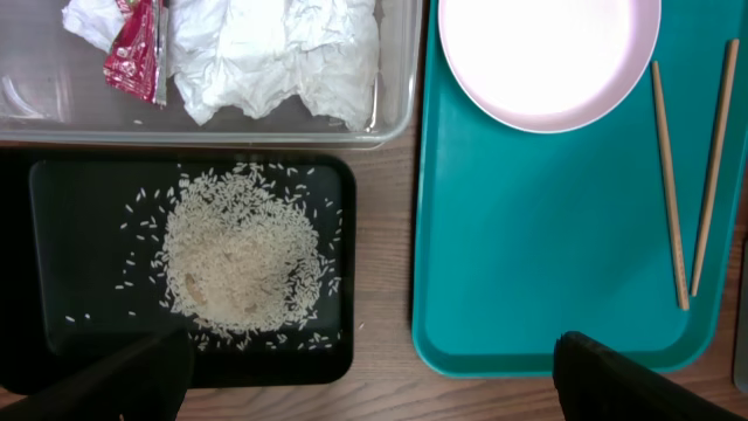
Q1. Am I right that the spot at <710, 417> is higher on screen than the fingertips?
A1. No.

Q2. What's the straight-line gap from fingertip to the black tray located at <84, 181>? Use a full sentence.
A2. The separation between the fingertips and the black tray located at <84, 181> measures 31.9 centimeters.

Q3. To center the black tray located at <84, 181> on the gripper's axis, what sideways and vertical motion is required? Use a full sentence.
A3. The alignment correction needed for the black tray located at <84, 181> in the end effector's frame is 23.5 centimeters left and 4.0 centimeters down.

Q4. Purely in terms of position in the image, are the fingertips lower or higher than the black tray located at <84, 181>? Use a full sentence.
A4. In the image, the fingertips appear lower than the black tray located at <84, 181>.

